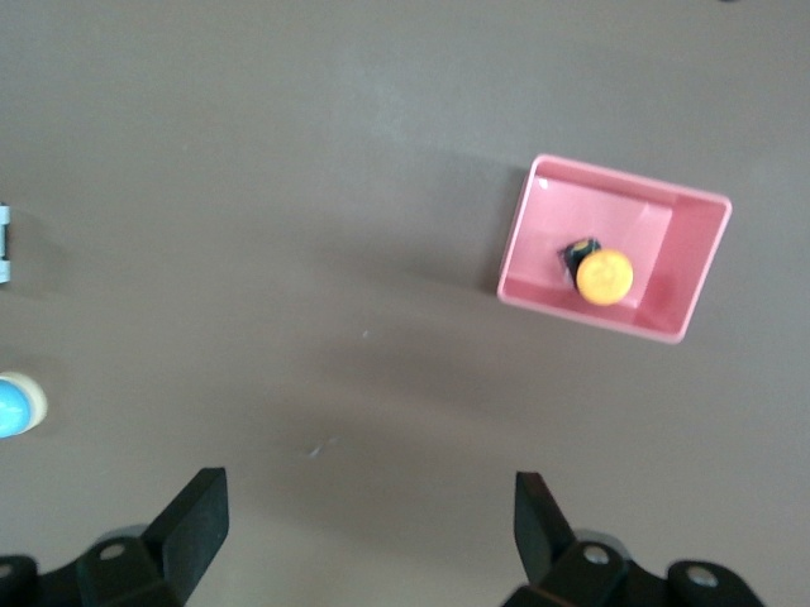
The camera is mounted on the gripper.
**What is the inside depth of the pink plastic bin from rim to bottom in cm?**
6.9 centimeters

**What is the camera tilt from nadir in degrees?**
14 degrees

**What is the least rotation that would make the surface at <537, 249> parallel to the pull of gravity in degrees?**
90 degrees

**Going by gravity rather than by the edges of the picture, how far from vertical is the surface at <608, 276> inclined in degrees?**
89 degrees

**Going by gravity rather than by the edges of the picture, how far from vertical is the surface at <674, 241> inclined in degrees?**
5 degrees

